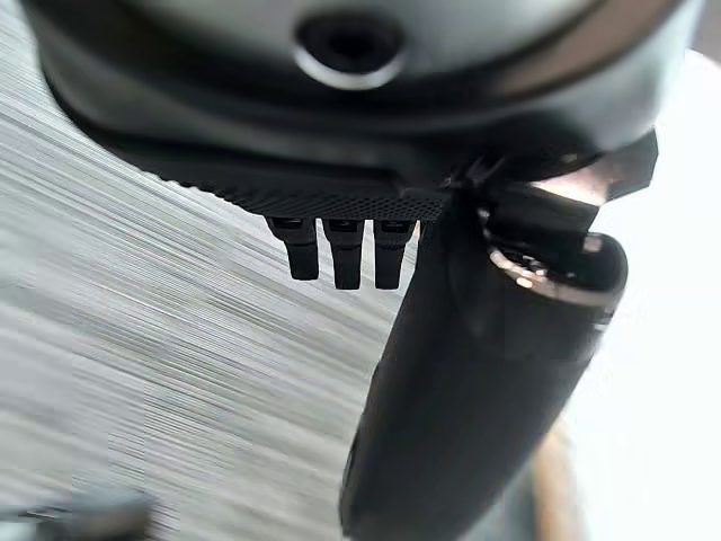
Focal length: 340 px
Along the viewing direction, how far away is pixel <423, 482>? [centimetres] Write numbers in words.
Seven centimetres.
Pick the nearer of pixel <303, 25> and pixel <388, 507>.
Pixel <303, 25>.
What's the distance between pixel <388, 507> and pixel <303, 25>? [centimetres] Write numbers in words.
Nine centimetres.
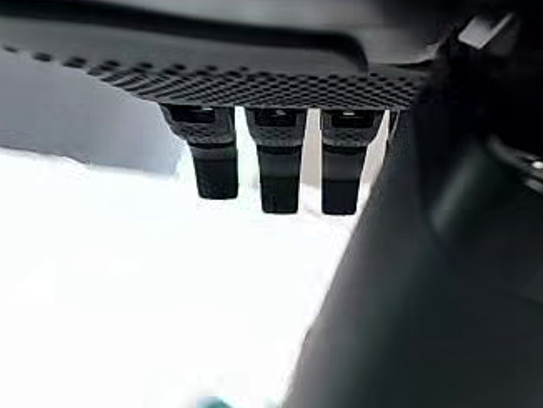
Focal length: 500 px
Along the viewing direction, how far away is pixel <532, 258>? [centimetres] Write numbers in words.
Five centimetres.
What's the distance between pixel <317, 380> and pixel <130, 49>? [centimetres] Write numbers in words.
Five centimetres.
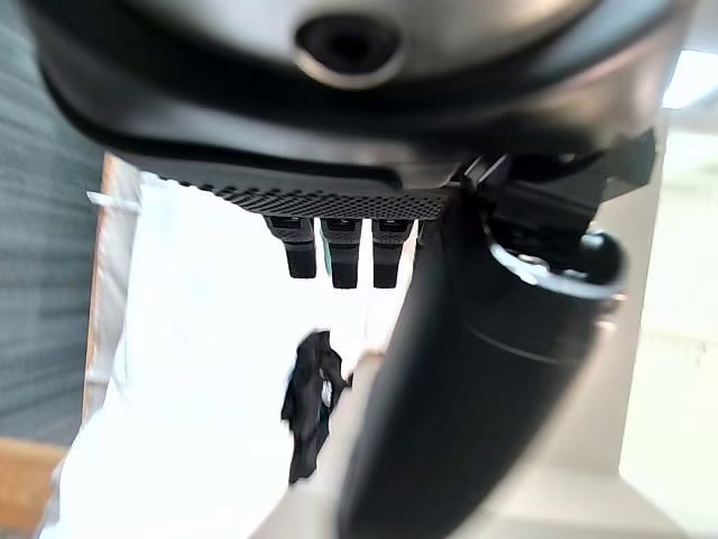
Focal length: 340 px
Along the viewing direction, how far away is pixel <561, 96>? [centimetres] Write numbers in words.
Five centimetres.
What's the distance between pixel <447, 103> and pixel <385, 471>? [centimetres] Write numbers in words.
Six centimetres.
